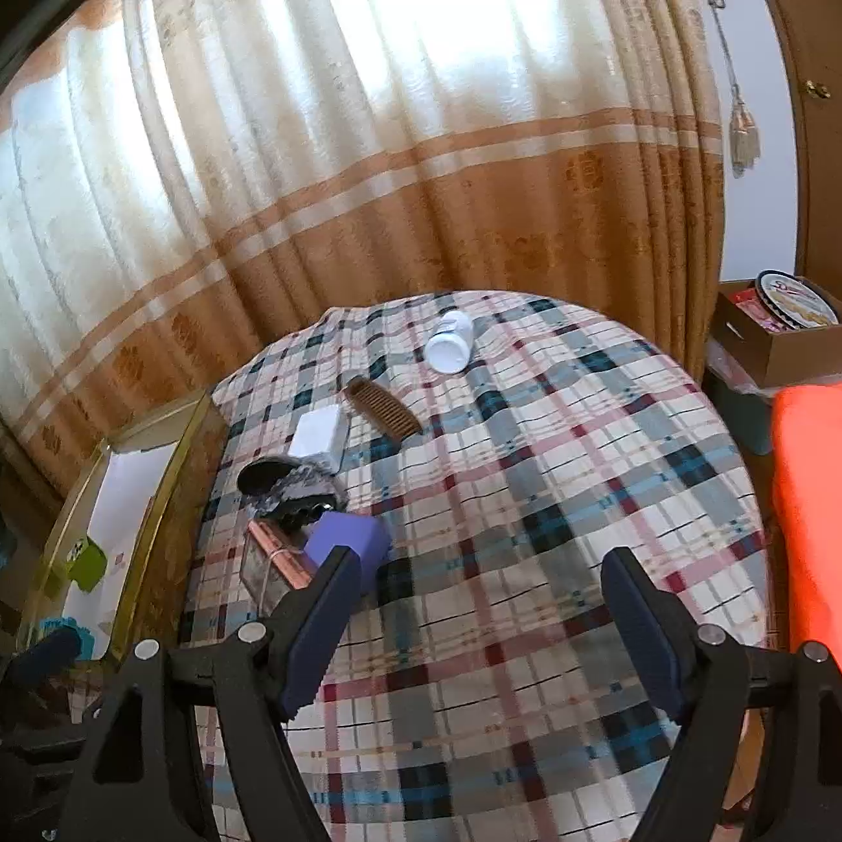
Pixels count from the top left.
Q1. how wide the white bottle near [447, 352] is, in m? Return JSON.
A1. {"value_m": 0.032}

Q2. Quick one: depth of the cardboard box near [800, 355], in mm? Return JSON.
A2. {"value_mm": 634}

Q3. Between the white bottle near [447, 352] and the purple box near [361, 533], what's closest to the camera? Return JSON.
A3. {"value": "purple box"}

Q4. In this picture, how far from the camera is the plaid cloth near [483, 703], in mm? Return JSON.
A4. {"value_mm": 133}

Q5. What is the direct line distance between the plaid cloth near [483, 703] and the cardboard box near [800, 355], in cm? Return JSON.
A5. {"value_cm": 90.1}

